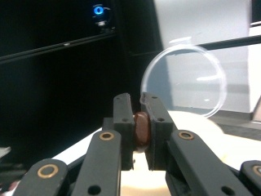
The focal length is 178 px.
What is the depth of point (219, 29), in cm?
151.4
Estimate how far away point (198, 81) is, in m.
0.296
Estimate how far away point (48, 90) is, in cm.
121.7
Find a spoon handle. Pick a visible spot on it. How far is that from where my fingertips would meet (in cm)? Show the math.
Where the fingertips would meet: pixel (133, 107), depth: about 11.2 cm
Spoon handle: pixel (141, 130), depth: about 8.6 cm
Forward = object depth - fingertip depth = 8.6 - 11.2 = -2.6 cm
Right of the fingertips: about 0.2 cm
Down from the fingertips: about 0.9 cm
Straight-line distance = sqrt(forward^2 + right^2 + down^2) = sqrt((-2.6)^2 + 0.2^2 + 0.9^2) = 2.8 cm
